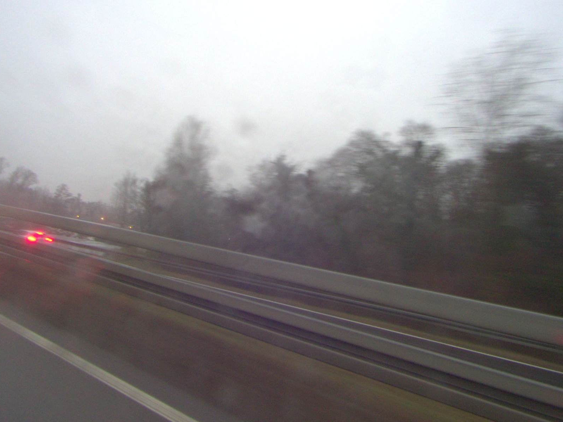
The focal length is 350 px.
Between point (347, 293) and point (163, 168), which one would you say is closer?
point (347, 293)

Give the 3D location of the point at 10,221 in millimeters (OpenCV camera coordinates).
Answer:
(-5017, 179, 6128)

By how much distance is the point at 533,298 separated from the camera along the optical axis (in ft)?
66.9

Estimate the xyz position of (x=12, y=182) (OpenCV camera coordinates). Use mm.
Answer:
(-13170, -1357, 16280)

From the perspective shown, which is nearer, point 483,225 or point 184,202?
point 483,225

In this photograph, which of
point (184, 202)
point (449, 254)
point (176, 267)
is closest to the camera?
point (176, 267)

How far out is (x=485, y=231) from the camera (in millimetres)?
26657

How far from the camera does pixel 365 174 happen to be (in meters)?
56.4

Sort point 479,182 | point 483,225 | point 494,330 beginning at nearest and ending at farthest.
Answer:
1. point 494,330
2. point 483,225
3. point 479,182

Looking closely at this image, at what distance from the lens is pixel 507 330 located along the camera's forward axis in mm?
16500

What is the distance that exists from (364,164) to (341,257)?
112ft

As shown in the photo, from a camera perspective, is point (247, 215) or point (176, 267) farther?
point (247, 215)

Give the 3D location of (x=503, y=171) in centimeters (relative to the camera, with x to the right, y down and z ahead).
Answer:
(1493, -257, 2453)

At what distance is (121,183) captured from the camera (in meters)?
27.6

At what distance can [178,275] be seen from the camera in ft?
73.7

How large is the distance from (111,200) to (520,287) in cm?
2870

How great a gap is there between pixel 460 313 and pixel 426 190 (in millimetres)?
19011

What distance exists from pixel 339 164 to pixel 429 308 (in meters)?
39.1

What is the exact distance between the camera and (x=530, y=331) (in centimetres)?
1640

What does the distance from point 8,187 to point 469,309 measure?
23.7 metres

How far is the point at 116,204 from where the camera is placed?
27.5 metres

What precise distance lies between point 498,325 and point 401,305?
174 inches

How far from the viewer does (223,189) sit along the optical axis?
57.5 m
